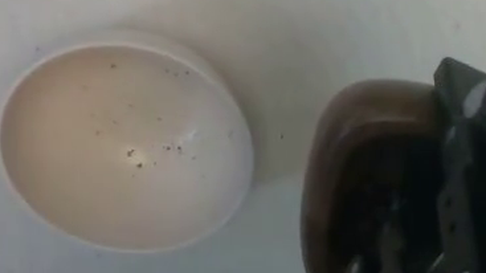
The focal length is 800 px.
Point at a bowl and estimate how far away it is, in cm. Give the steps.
Position in the image: (126, 139)
Edge pixels: (25, 201), (229, 90)
Span in the image = sqrt((229 - 25)^2 + (201 - 90)^2) = 232 px
Real span: about 11.8 cm
Depth = focal length * real span / span in the image = 800 * 11.8 / 232 = 40.7 cm
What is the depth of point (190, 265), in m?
0.502
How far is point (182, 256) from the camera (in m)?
0.497
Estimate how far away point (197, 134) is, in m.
0.437
